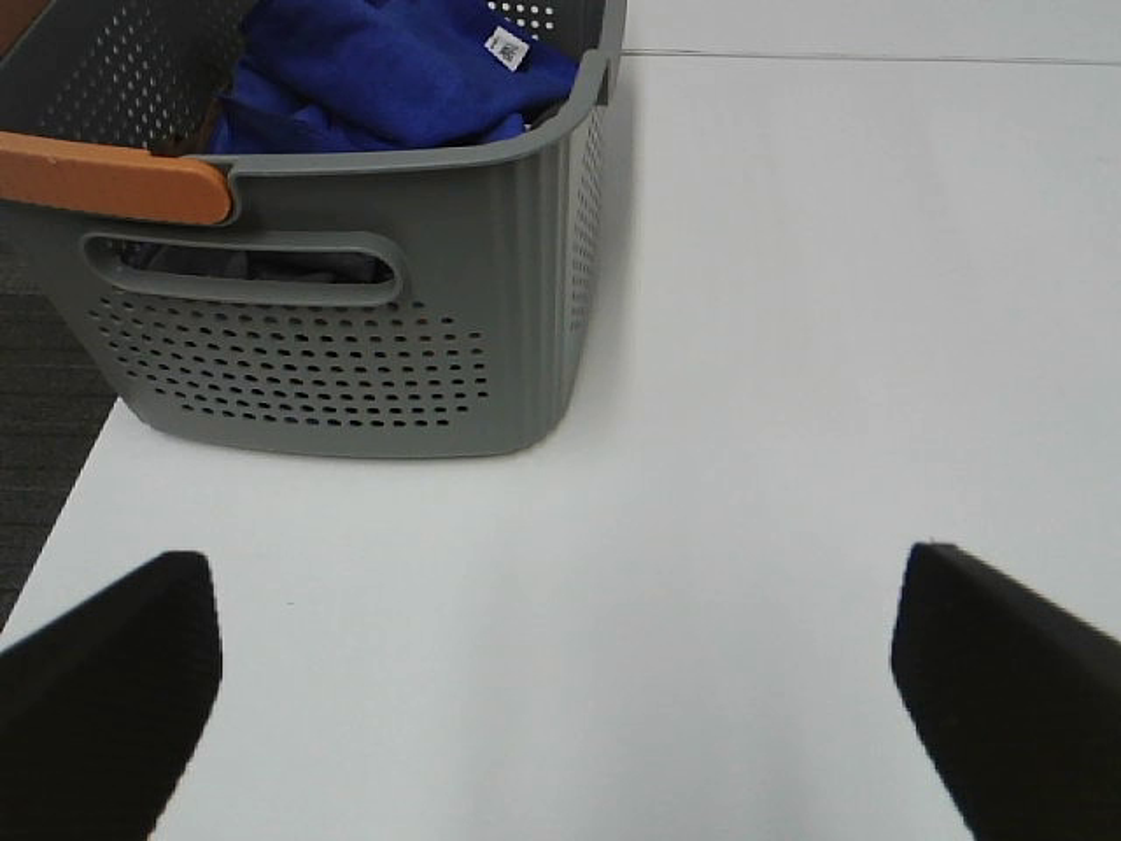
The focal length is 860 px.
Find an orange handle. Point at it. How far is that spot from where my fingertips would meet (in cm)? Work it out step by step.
Where the fingertips would meet: at (556, 609), depth ≈ 12.1 cm
Orange handle: at (111, 176), depth ≈ 28.7 cm
Ahead = object depth − fingertip depth = 28.7 − 12.1 = 16.6 cm
Right of the fingertips ≈ -14.7 cm
Down from the fingertips ≈ -10.0 cm
Total distance = √(ahead² + right² + down²) = √(16.6² + (-14.7)² + (-10.0)²) = 24.3 cm
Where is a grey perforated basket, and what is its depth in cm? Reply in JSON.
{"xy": [349, 335], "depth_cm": 35.5}
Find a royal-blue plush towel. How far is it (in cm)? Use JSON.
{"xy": [379, 74], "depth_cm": 48.2}
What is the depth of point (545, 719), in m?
0.35
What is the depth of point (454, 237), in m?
0.31
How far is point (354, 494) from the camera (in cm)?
42.4
